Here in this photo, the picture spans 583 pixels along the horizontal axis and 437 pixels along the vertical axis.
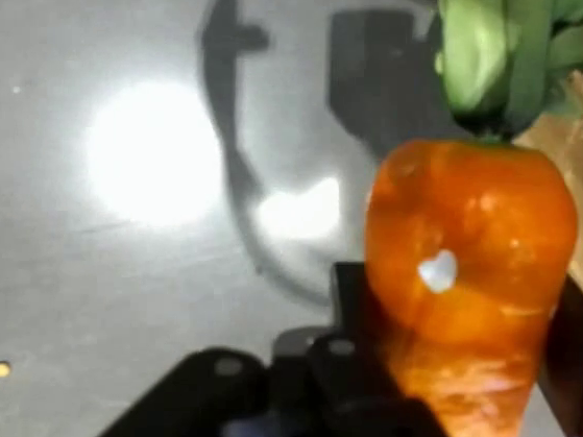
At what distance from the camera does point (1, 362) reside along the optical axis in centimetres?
29.0

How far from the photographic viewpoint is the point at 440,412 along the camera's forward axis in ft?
0.455

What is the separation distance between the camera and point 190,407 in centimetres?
10.8

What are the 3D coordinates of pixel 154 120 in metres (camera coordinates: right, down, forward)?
(-0.046, -0.033, 0.262)

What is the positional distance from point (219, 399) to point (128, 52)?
0.566 ft

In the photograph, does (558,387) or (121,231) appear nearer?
(558,387)

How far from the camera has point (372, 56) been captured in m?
0.254

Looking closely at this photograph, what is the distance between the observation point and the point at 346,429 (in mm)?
98

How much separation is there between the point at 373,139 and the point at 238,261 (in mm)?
65

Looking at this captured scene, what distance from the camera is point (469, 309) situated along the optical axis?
0.133 metres

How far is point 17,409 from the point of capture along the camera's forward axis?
0.297 m

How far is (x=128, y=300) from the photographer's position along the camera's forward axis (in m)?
0.282

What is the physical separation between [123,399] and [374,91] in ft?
0.494

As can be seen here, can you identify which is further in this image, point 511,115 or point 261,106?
point 261,106

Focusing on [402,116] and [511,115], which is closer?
[511,115]

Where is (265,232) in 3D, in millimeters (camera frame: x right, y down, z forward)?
(-9, 5, 273)

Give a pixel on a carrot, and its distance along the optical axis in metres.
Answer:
[469, 263], 0.132 metres
